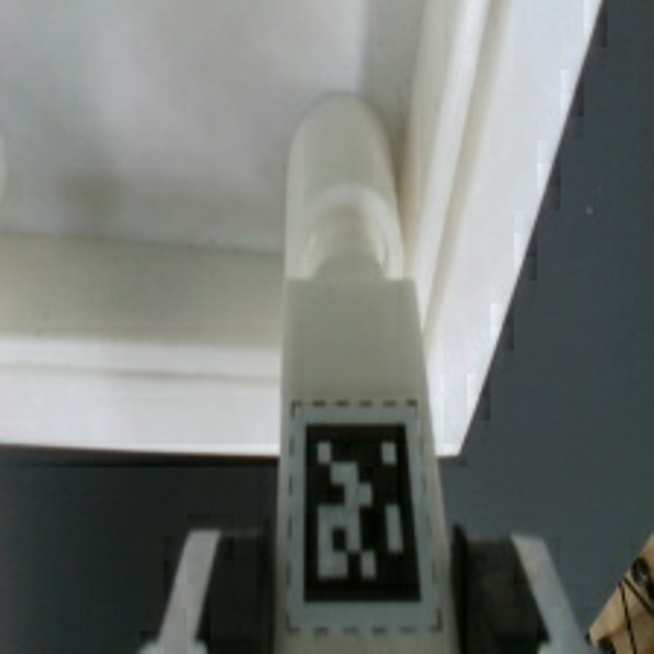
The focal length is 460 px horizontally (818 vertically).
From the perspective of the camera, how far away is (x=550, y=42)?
0.10 m

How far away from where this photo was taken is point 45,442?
5.82 inches

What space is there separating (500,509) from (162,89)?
19.4 cm

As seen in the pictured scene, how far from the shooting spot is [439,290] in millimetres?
134

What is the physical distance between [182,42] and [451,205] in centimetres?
7.7

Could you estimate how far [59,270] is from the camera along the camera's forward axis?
14.2 cm

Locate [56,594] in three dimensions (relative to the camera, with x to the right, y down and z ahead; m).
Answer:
(-0.142, 0.079, 0.239)

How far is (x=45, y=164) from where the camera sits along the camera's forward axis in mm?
138

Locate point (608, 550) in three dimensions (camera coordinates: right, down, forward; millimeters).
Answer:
(157, 73, 262)

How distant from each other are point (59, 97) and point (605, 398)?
0.22m

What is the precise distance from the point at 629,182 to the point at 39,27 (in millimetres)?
185

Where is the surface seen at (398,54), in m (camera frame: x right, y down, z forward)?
(0.019, -0.043, 0.131)

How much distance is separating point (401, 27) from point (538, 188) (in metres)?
0.04

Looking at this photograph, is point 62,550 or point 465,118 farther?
point 62,550

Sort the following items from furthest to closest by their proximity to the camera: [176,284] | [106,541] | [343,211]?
1. [106,541]
2. [176,284]
3. [343,211]

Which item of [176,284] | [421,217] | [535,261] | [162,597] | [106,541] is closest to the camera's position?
[421,217]

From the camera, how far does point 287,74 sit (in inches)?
5.17

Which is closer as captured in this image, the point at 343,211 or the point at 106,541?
the point at 343,211

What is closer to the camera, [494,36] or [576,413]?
[494,36]

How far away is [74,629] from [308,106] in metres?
0.22

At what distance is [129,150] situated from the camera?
0.14 metres

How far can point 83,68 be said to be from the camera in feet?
0.42

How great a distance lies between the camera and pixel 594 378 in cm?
20.1
